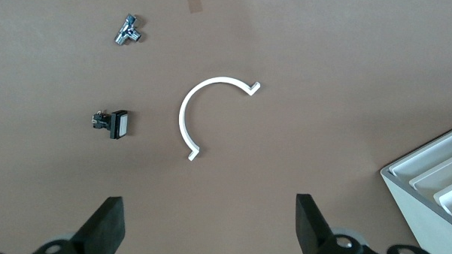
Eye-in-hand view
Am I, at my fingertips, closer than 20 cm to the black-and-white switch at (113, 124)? No
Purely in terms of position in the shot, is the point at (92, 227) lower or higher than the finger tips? Lower
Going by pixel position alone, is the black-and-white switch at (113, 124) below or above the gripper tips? Above
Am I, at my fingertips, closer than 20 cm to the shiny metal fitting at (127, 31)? No
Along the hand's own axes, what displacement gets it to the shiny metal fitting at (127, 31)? Left by 17.7 cm, up by 13.9 cm, forward by 38.0 cm
